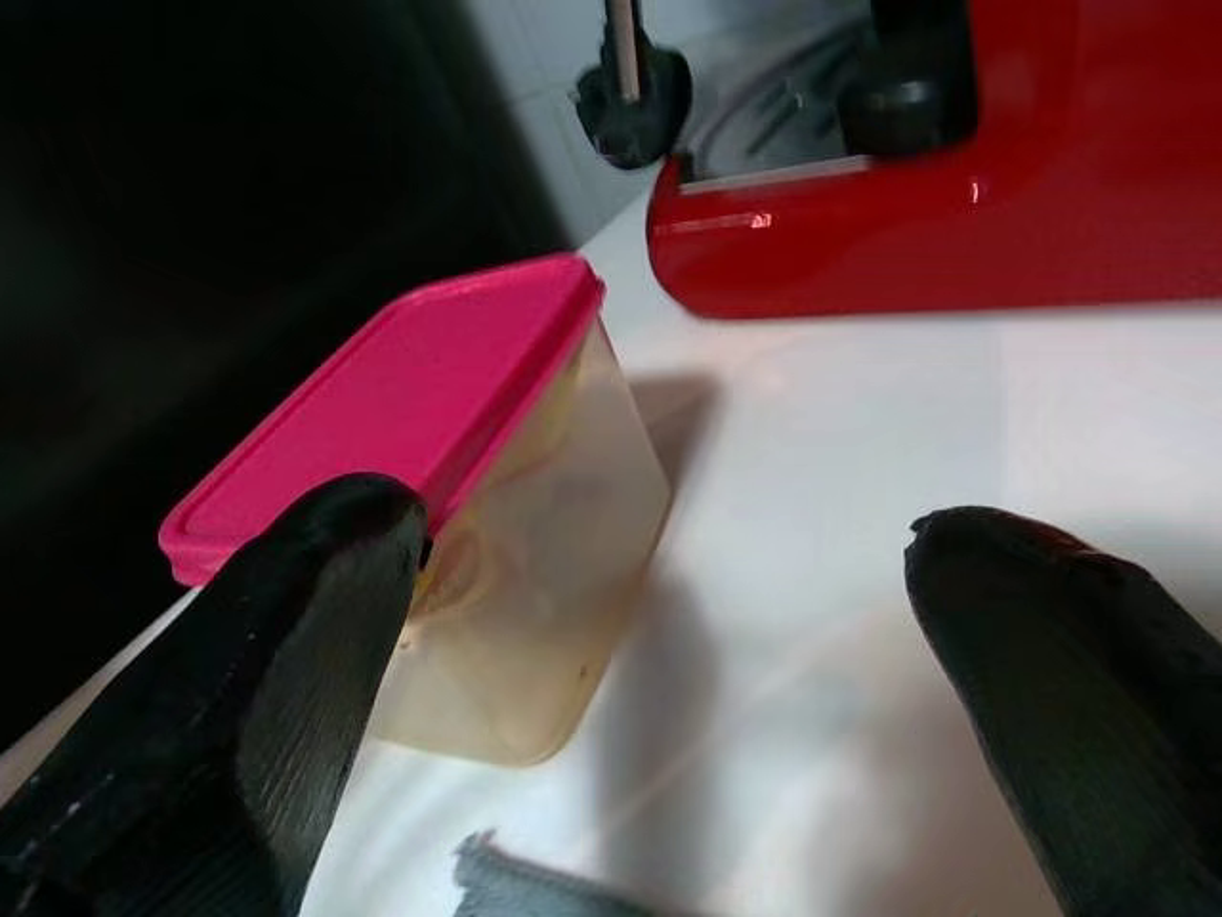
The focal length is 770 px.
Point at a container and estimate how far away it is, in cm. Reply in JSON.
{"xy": [482, 392], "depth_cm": 13.9}
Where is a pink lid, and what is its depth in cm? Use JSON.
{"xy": [417, 402], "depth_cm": 14.8}
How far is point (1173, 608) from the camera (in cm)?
6.8
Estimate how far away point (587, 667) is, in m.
0.158
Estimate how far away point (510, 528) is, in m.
0.142
